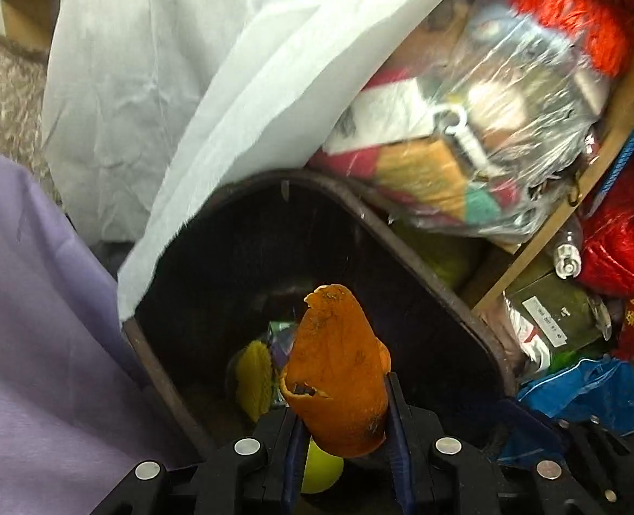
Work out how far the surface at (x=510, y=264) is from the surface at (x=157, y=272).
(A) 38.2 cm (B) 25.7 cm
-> (A)
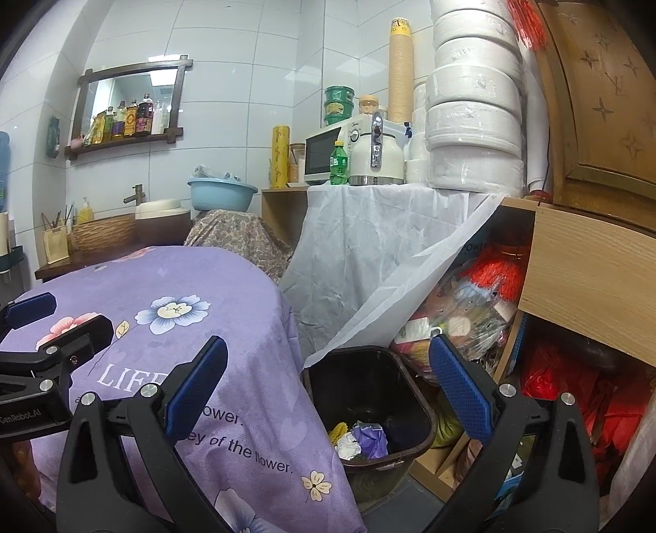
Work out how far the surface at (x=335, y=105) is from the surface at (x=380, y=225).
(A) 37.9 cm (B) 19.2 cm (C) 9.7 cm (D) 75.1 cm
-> (D)
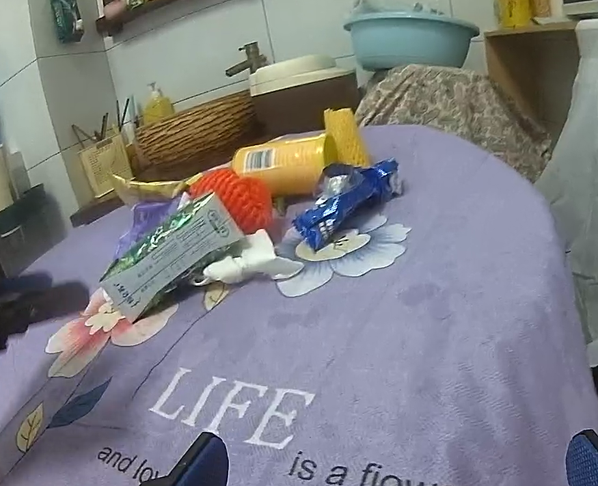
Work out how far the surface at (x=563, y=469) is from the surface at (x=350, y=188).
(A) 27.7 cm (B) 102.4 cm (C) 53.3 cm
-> (A)
